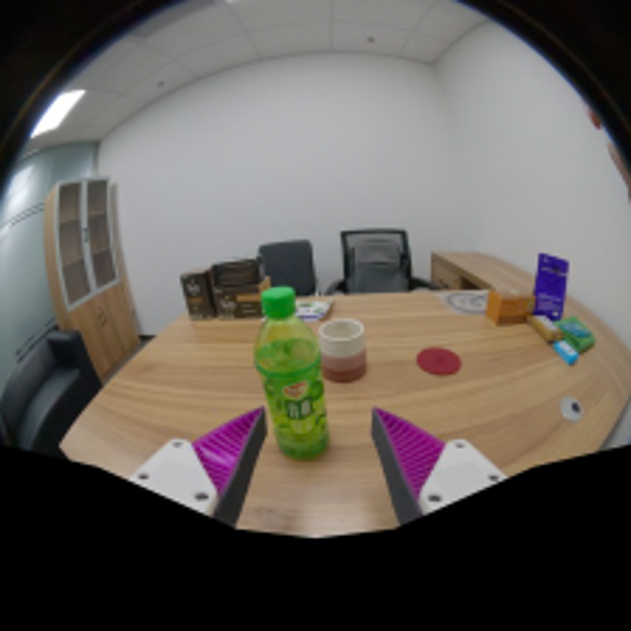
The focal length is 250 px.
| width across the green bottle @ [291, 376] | 5.3 cm. |
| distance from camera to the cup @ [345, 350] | 35.2 cm. |
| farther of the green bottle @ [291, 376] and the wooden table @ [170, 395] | The wooden table. |
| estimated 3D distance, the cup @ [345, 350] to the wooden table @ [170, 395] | 31.8 cm. |
